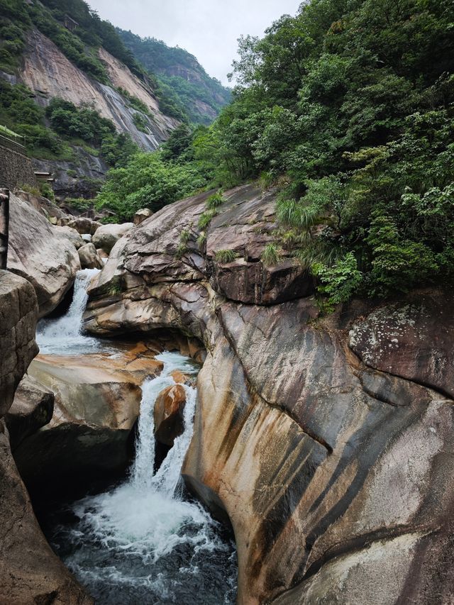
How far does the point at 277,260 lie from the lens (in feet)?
25.1

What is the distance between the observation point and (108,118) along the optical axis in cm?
4681

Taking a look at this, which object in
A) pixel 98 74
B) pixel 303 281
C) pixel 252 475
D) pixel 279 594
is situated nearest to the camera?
pixel 279 594

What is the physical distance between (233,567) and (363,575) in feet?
11.1

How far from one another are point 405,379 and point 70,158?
149 ft

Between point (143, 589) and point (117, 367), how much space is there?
18.3ft

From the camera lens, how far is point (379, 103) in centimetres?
821

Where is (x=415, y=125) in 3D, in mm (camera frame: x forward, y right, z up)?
(5973, 3826, 3602)

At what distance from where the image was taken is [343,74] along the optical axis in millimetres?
9430

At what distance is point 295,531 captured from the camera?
4719mm

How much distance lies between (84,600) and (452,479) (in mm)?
5824

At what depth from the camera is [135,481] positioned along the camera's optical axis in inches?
305

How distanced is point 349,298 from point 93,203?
3279cm

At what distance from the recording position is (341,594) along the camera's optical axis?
356 centimetres

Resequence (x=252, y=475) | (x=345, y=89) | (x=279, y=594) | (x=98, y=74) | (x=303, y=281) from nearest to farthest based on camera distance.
(x=279, y=594) → (x=252, y=475) → (x=303, y=281) → (x=345, y=89) → (x=98, y=74)

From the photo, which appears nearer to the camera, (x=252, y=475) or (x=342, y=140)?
(x=252, y=475)

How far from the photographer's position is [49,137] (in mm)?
37469

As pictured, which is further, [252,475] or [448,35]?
[448,35]

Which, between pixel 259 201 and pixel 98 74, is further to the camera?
pixel 98 74

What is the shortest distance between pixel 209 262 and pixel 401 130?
22.1ft

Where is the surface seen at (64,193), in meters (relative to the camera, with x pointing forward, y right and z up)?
(35.50, -19.57, 13.19)

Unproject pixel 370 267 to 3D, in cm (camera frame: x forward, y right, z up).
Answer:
(651, 318, 77)

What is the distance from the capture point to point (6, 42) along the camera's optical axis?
137ft
